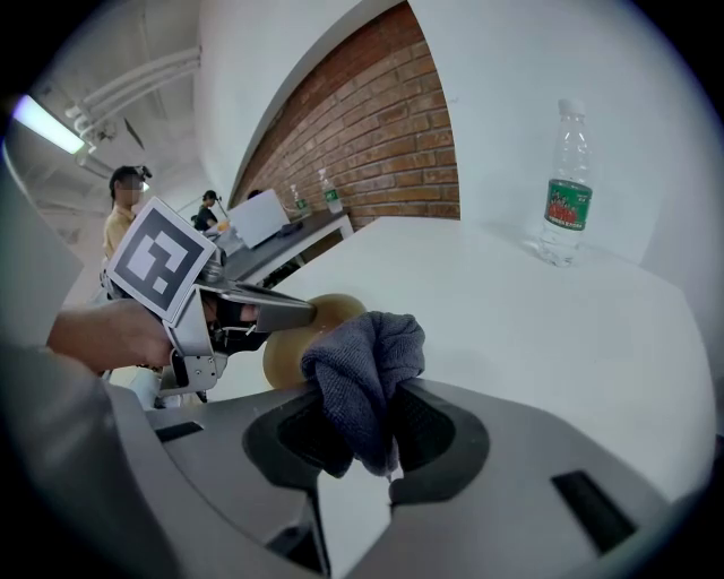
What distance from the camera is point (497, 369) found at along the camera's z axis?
0.123 metres

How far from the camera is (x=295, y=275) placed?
38.0cm

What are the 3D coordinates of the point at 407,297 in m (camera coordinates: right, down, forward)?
(0.056, 0.012, 0.226)

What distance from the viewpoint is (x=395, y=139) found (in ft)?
1.530

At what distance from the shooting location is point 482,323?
0.530 ft

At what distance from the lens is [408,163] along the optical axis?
1.641 feet

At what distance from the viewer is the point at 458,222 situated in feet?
1.147

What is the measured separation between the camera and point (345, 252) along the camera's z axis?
15.46 inches

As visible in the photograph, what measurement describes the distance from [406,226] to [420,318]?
0.946 ft

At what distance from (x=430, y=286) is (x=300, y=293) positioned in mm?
235

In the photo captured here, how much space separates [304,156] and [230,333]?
104.5 centimetres

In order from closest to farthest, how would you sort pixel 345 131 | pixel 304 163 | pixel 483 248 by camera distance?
1. pixel 483 248
2. pixel 345 131
3. pixel 304 163

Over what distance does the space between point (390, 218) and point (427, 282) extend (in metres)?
0.321

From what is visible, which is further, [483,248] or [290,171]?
[290,171]

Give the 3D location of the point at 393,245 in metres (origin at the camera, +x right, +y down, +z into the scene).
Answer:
(0.056, -0.091, 0.350)

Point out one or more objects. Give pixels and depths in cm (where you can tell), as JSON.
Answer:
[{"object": "green label", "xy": [565, 205]}, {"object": "dark grey-blue cloth", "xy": [364, 368], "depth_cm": 8.7}]

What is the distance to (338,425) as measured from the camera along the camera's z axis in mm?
71

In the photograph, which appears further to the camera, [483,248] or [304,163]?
[304,163]
